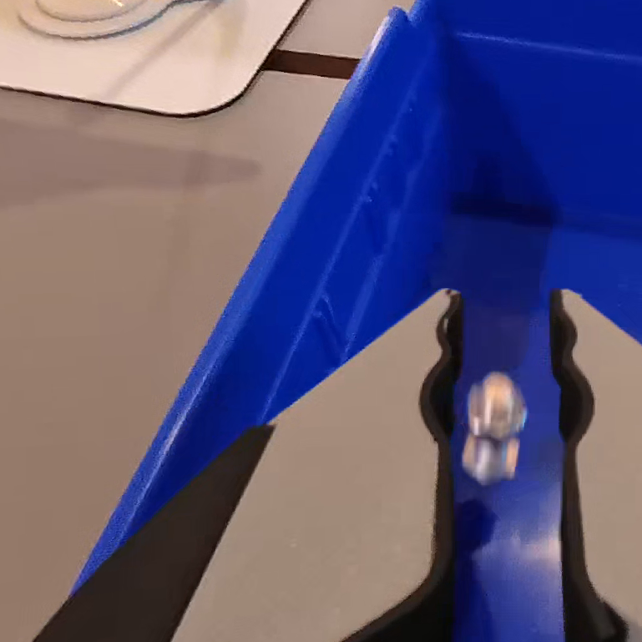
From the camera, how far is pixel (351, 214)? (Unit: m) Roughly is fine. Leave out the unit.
0.21
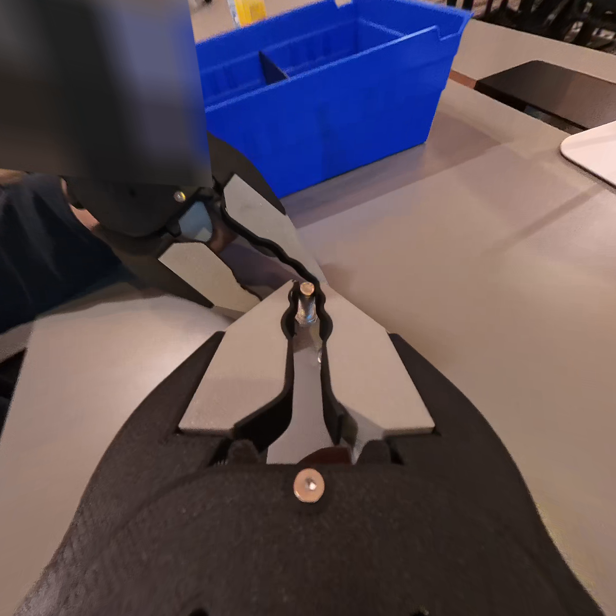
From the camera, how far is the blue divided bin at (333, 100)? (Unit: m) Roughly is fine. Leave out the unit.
0.23
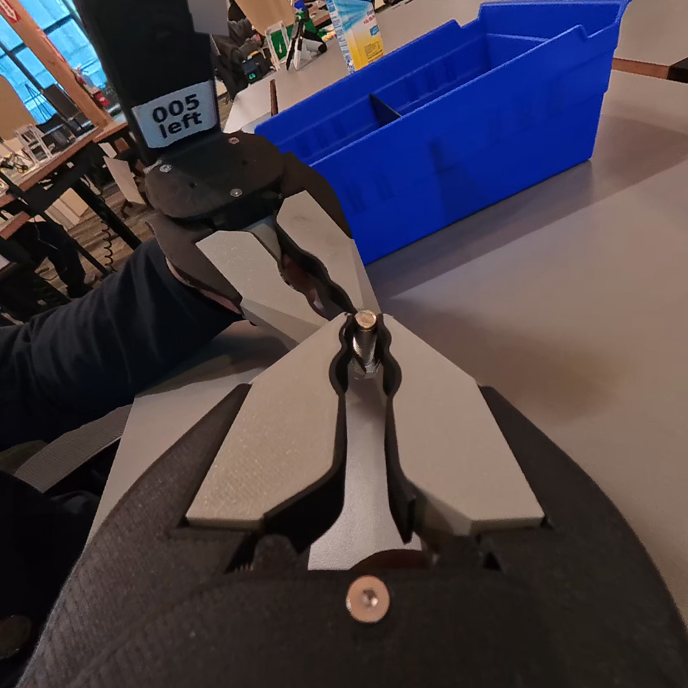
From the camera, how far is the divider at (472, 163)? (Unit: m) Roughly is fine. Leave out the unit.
0.28
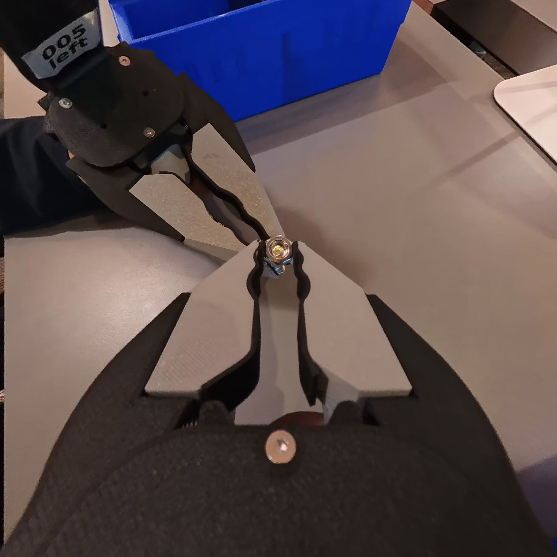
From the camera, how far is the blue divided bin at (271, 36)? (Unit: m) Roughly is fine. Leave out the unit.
0.22
